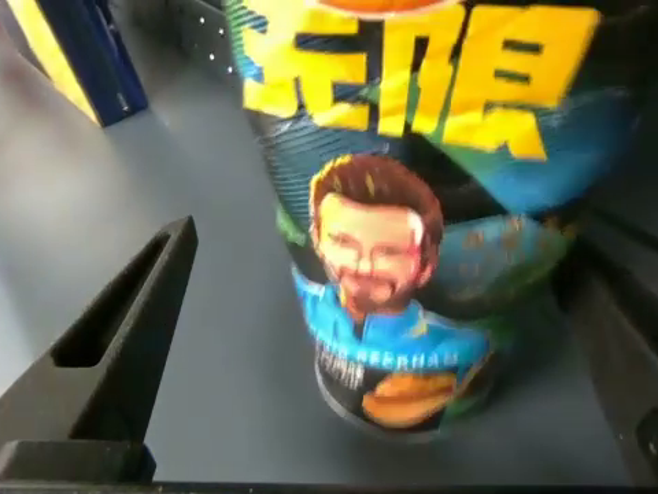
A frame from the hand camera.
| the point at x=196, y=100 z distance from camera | 29.4 centimeters. |
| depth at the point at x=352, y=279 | 9.0 centimeters. |
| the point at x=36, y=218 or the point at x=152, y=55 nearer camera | The point at x=36, y=218. |
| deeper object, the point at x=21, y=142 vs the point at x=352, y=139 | The point at x=21, y=142. |
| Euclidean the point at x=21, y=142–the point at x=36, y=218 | 7.6 centimeters. |
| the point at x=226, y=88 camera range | 29.9 centimeters. |
